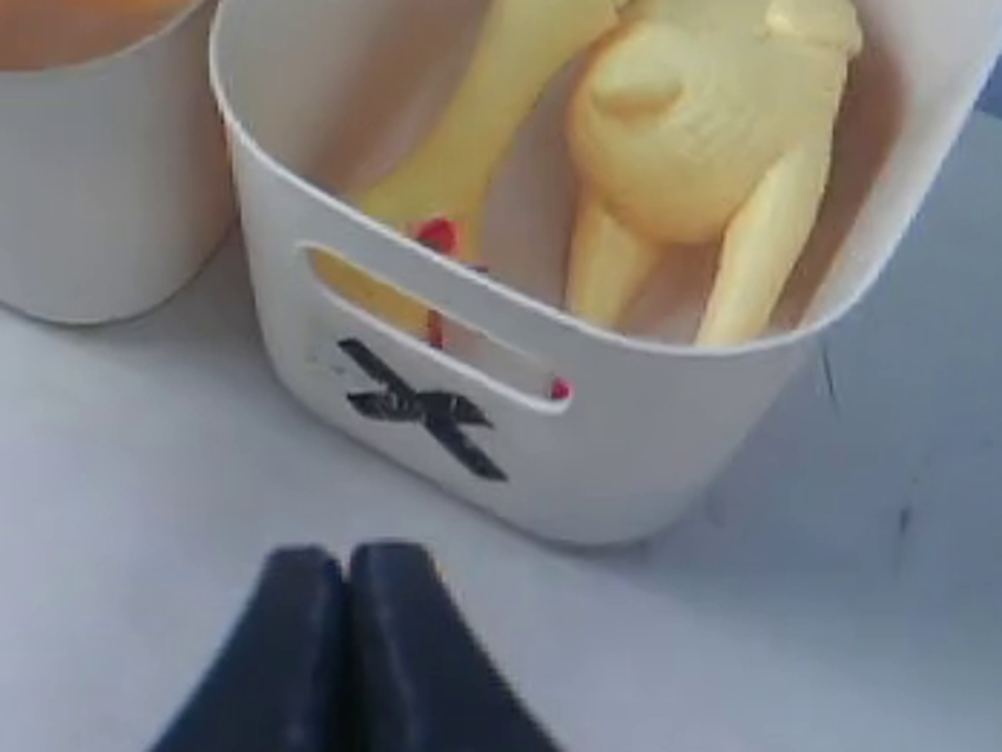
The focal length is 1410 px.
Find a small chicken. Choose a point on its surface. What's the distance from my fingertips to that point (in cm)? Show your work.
Where the fingertips would meet: at (338, 645), depth ≈ 12.0 cm
Small chicken: at (704, 107), depth ≈ 42.8 cm
Ahead = object depth - fingertip depth = 42.8 - 12.0 = 30.8 cm
Right of the fingertips ≈ 10.9 cm
Down from the fingertips ≈ -8.1 cm
Total distance = √(ahead² + right² + down²) = √(30.8² + 10.9² + (-8.1)²) = 33.7 cm
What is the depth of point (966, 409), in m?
0.47
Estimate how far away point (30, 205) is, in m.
0.41
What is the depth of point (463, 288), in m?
0.33
